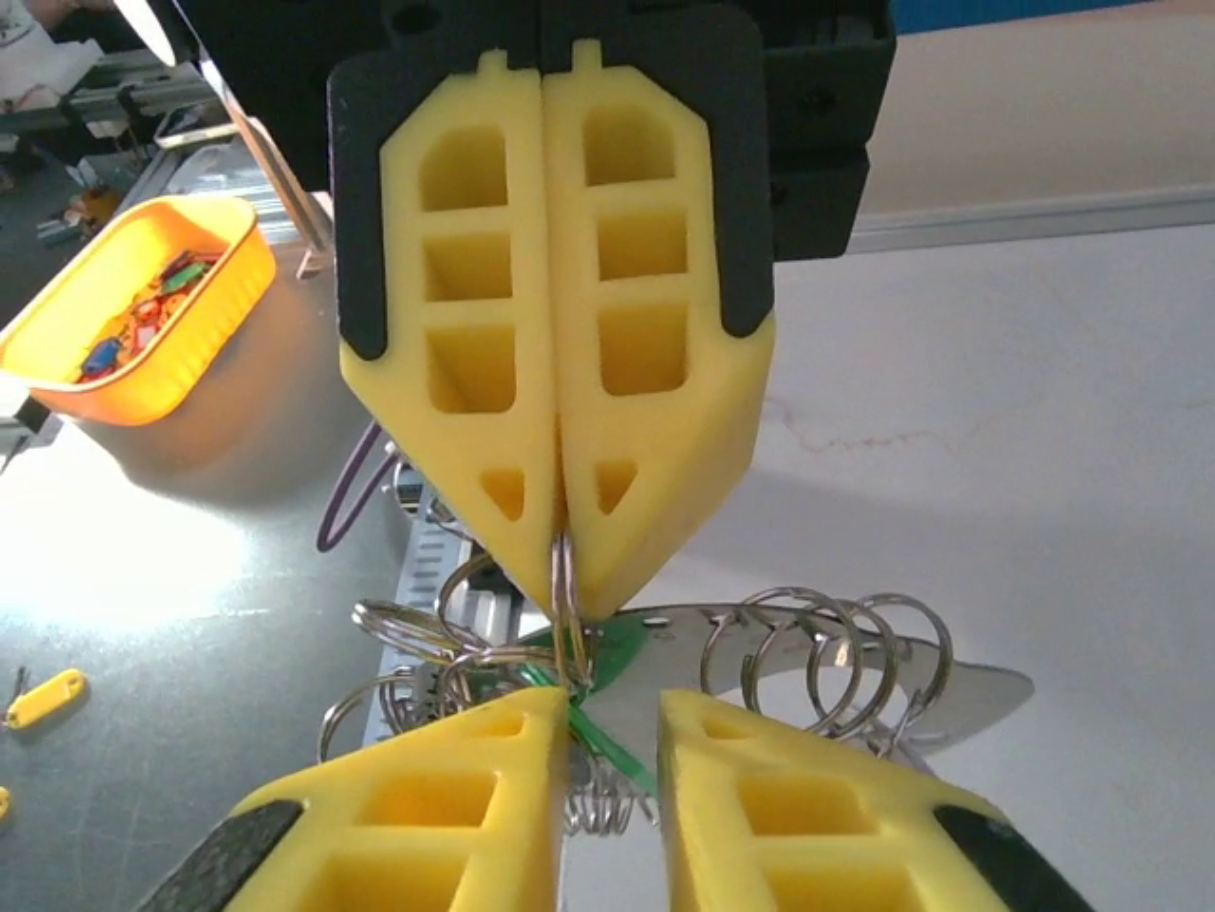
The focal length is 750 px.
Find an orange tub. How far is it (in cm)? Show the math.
Pixel: (48, 341)
Endpoints: (51, 408), (247, 204)
Span in the image = sqrt((247 - 51)^2 + (408 - 204)^2) = 283 px
True span: about 24.5 cm
Depth = focal length * true span / span in the image = 750 * 24.5 / 283 = 64.9 cm
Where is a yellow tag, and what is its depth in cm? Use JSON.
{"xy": [52, 694], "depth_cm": 48.4}
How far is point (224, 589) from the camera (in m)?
0.519
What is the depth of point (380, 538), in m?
0.527
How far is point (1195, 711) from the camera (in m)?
0.386
